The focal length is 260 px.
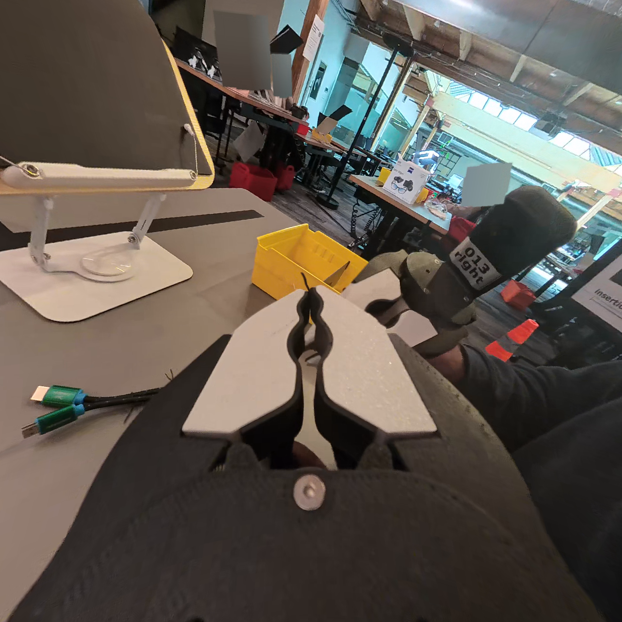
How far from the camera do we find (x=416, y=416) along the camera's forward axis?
6.6 cm

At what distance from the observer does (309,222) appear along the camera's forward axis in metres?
3.10

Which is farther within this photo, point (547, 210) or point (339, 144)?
point (339, 144)

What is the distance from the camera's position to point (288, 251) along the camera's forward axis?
0.64 meters

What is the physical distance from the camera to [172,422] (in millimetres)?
65

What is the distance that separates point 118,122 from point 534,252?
460 millimetres

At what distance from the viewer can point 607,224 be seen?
16.183 feet

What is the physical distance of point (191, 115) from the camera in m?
0.43

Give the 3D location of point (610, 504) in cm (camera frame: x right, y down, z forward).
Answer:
(24.3, 15.7, 21.2)

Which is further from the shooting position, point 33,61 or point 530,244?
point 33,61

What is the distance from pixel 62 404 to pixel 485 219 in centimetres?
41.6

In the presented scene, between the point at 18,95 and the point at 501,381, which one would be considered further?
the point at 501,381

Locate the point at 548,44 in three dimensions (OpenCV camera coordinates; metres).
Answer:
(2.534, -2.841, 2.780)

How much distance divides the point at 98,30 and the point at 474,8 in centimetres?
451.8

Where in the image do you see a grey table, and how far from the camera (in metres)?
(202, 320), 0.427 metres

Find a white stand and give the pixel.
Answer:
[50, 286]

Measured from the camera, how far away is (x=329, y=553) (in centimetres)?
4.2

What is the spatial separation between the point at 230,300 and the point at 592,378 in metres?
0.55

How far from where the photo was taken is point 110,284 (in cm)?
40.3

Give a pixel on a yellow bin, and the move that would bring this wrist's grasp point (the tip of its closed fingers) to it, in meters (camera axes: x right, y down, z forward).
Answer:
[279, 265], offset (-0.060, -0.075, 0.349)
